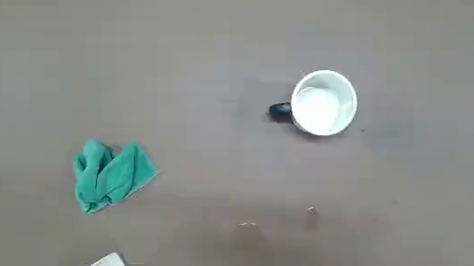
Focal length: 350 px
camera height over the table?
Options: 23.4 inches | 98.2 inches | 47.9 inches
23.4 inches
